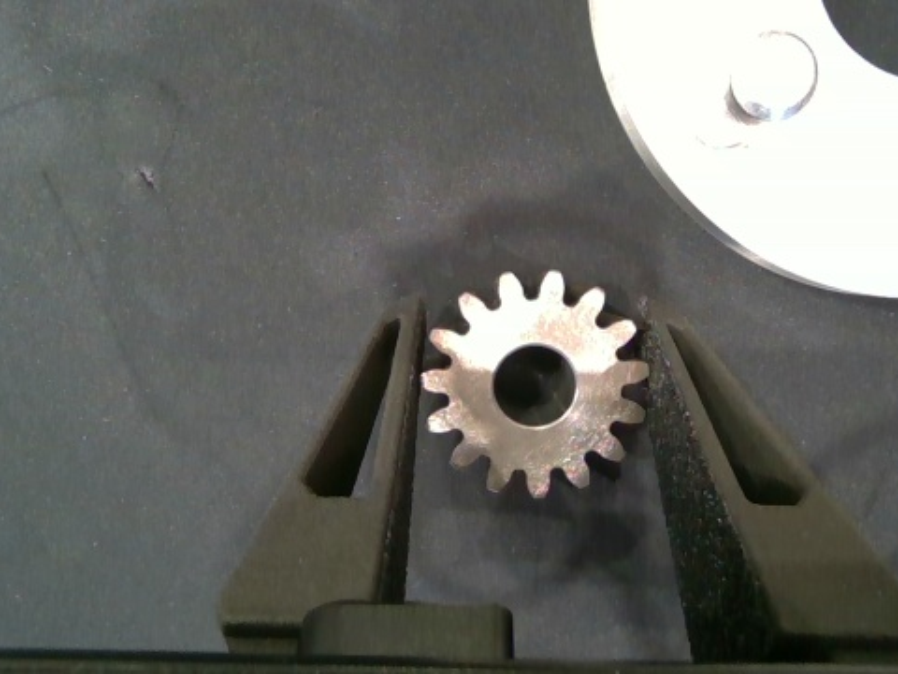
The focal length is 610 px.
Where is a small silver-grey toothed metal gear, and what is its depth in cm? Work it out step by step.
Location: (528, 324)
Opposite edges: (535, 300), (535, 495)
Apparent size = 495 - 300 = 195 px
True size ≈ 3.8 cm
Depth = focal length × true size / apparent size = 610 × 3.8 / 195 = 11.9 cm
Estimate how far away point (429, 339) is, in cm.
13.0
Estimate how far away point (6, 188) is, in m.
0.128
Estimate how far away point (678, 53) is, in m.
0.118
